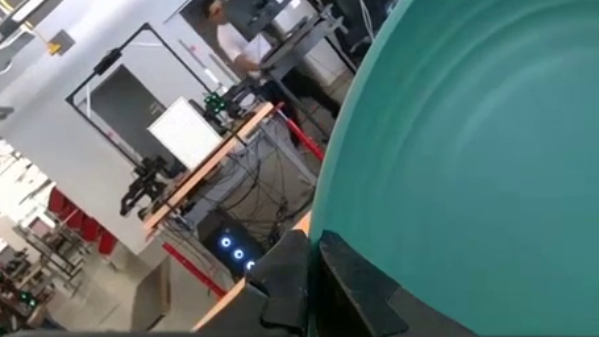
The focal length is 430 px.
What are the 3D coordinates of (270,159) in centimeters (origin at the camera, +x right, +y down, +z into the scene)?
(-24.0, -6.8, 344.7)

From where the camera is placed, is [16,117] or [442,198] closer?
[442,198]

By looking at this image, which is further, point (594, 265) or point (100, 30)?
point (100, 30)

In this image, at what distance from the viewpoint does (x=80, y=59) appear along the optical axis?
152.72 inches

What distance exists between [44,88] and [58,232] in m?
1.409

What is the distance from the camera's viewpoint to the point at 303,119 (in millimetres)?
3456

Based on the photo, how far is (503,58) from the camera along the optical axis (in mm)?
140

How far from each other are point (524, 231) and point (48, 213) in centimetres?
472.1

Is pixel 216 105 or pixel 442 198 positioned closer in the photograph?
pixel 442 198

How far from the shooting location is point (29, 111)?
12.653 feet

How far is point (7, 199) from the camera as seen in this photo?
3.956m

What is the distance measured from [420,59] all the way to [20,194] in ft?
15.672

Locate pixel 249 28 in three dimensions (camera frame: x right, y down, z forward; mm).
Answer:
(-391, -1079, 3287)

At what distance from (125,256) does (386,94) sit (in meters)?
4.628

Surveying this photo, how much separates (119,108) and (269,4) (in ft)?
4.919

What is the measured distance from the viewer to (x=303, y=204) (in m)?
3.504

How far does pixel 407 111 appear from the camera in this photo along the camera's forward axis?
5.22 inches

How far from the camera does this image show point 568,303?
143mm

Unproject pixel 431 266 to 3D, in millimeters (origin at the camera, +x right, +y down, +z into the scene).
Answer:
(42, 31, 138)

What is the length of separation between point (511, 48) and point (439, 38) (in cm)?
2.9

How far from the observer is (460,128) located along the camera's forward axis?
139 mm
